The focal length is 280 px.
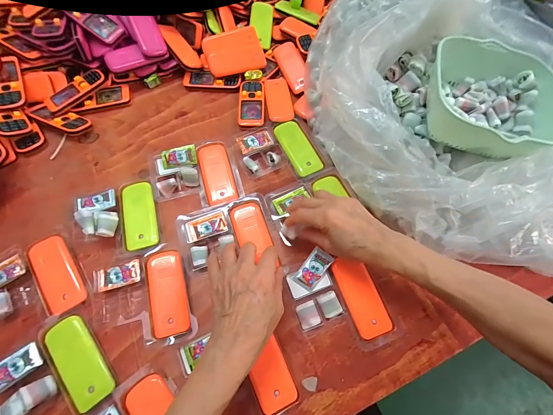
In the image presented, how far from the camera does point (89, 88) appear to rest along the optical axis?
1.606 feet

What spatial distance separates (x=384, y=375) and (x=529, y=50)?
47.4 centimetres

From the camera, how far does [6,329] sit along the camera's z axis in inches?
13.90

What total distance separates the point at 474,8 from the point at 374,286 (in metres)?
0.388

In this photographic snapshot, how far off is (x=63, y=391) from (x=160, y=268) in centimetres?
16.5

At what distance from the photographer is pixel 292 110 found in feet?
1.615

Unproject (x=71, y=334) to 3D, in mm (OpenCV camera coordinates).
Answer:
(-244, 151, 334)

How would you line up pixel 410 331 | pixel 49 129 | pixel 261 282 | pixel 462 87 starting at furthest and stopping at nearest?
pixel 49 129 > pixel 462 87 > pixel 410 331 > pixel 261 282

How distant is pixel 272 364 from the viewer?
0.327 metres

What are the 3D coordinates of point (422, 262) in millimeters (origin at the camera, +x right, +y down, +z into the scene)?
(154, 57, 294)

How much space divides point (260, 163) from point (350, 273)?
0.717 feet

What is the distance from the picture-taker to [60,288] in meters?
0.362

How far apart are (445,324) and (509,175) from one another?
0.663ft

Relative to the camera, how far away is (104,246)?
39.6cm

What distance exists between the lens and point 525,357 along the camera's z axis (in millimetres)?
262

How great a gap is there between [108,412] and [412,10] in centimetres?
59.5

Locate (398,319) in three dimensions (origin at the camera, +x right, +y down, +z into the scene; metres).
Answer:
(0.158, 0.145, 0.363)

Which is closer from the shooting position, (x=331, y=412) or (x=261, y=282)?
(x=261, y=282)

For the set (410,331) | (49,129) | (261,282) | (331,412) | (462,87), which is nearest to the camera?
(261,282)

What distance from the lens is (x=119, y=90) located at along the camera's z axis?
523 millimetres

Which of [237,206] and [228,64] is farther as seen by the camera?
[228,64]

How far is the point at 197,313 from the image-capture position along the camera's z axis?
1.224 feet

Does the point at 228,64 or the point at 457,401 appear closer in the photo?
the point at 228,64
